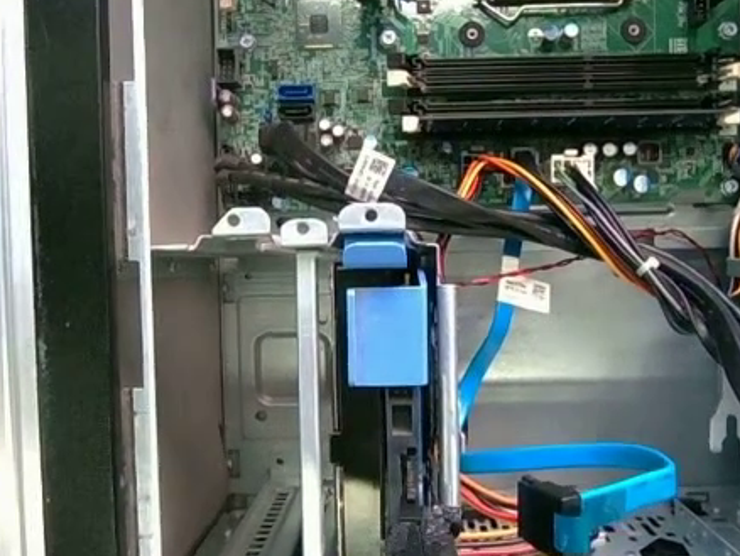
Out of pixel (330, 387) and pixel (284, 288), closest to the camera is pixel (330, 387).
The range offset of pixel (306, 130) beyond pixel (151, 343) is fourteen centimetres.
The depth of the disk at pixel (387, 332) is eighteen centimetres.
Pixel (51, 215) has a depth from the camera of sixteen centimetres.
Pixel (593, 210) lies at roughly twenty-six centimetres from the camera.
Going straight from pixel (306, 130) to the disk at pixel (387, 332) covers fifteen centimetres.
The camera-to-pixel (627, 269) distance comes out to twenty-six centimetres.
